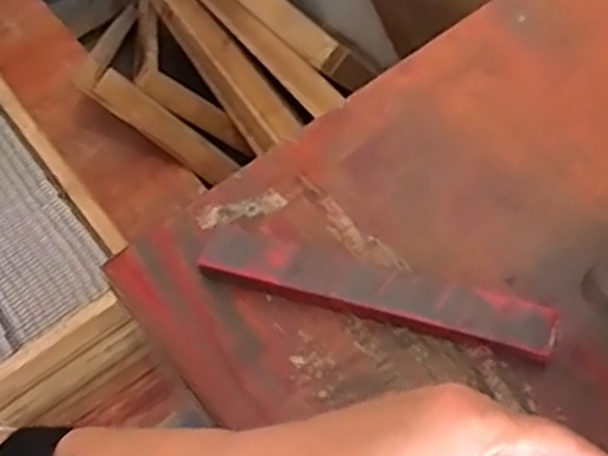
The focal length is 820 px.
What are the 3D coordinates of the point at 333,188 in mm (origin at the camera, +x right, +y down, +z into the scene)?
(14, -19, 384)

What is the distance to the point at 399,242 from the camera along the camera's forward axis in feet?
1.204

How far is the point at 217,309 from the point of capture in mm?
352

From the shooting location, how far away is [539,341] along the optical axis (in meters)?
0.325

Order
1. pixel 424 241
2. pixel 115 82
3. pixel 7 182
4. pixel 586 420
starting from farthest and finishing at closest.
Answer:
pixel 115 82, pixel 7 182, pixel 424 241, pixel 586 420

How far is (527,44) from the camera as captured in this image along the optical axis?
42.2 cm

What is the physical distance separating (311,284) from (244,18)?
402 millimetres

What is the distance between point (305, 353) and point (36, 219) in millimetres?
286

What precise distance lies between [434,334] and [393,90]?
13.3 centimetres

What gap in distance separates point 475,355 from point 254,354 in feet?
0.301

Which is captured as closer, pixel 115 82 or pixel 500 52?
pixel 500 52

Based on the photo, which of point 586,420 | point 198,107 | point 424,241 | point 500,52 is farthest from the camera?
point 198,107

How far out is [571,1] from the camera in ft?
1.424

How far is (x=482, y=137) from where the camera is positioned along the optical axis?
39.1cm

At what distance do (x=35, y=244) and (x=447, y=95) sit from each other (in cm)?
29.6

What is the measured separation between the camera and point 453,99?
40.4cm

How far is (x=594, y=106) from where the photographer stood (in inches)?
15.75

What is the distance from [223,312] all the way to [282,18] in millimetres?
379

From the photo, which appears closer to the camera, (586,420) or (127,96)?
(586,420)

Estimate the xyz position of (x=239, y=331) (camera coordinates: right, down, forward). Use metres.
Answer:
(-0.027, 0.044, 0.346)

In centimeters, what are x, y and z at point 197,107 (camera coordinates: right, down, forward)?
(-9.8, -11.1, 75.6)

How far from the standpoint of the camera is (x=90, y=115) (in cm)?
70.0
